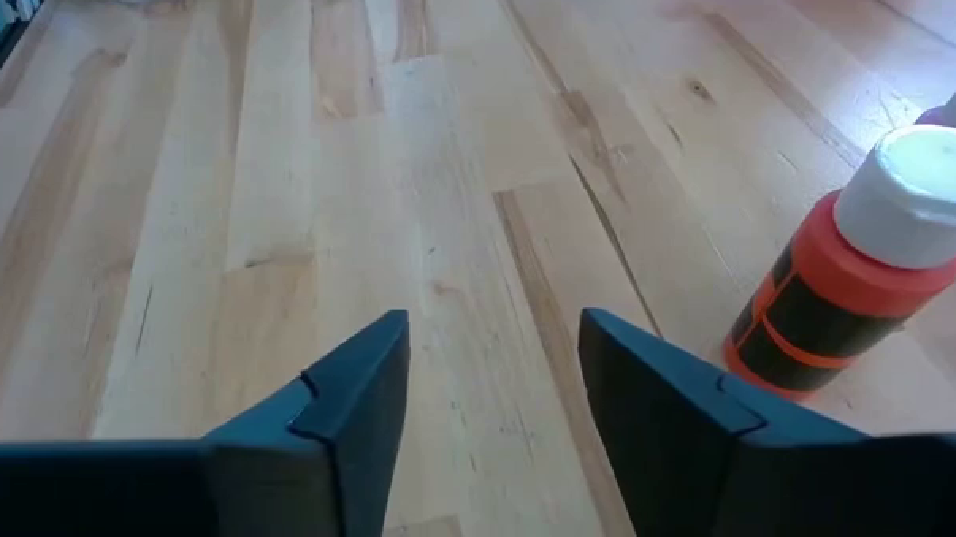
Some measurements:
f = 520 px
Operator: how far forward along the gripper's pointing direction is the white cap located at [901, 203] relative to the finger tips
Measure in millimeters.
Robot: 10 mm.
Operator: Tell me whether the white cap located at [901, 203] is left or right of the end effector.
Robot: Right.
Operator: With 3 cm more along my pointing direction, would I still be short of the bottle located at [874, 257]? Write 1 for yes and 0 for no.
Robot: 0
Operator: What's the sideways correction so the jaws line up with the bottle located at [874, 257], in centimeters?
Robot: 8.8 cm right.
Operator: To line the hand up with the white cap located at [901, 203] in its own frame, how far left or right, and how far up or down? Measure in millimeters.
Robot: 85 mm right / 26 mm up.
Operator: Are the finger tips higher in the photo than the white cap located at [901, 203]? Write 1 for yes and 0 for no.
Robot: 0.
